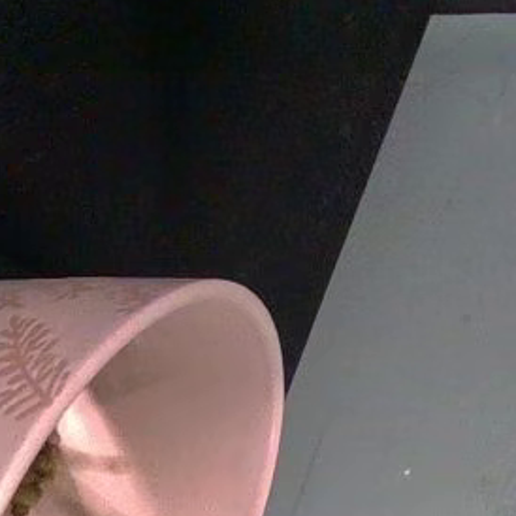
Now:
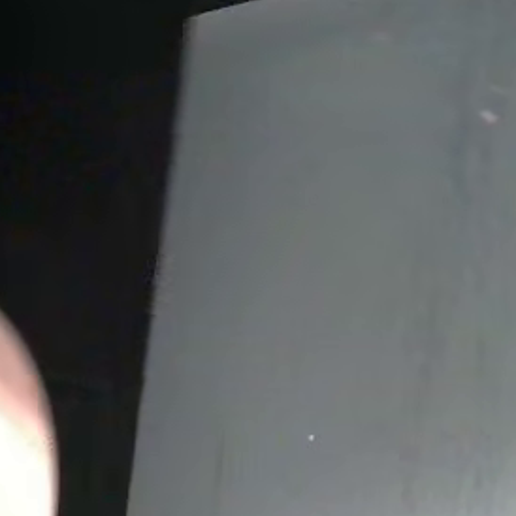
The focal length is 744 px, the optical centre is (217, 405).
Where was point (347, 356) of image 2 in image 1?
[465, 399]
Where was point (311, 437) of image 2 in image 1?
[408, 471]
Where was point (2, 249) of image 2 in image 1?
[220, 237]
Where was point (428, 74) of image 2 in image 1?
out of view
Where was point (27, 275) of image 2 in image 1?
[231, 268]
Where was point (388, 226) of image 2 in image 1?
out of view
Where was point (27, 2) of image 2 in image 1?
out of view
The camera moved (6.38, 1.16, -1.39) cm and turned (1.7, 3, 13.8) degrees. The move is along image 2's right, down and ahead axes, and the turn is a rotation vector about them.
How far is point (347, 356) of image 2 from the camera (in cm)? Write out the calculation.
Same point in image 1: (465, 399)
Lens distortion: small
Without the rotation = (465, 399) rotated by (-1.7, -3, -13.8) degrees = (417, 367)
Disparity in x = 417 − 347 = 70 px
Pixels from centre = 417 − 217 = 200 px
Depth = (focal length × move right − pixels from centre × move ahead) / disparity = (744 × 6.38 − 200 × (-1.39)) / 70 = (4746.72 − (-278)) / 70 = 5024.72 / 70 = 71.8 cm
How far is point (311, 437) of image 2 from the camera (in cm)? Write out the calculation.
Same point in image 1: (408, 471)
Lens distortion: small
Without the rotation = (408, 471) rotated by (-1.7, -3, -13.8) degrees = (380, 450)
Disparity in x = 380 − 311 = 69 px
Pixels from centre = 380 − 217 = 163 px
Depth = (focal length × move right − pixels from centre × move ahead) / disparity = (744 × 6.38 − 163 × (-1.39)) / 69 = (4746.72 − (-226.57)) / 69 = 4973.29 / 69 = 72.1 cm
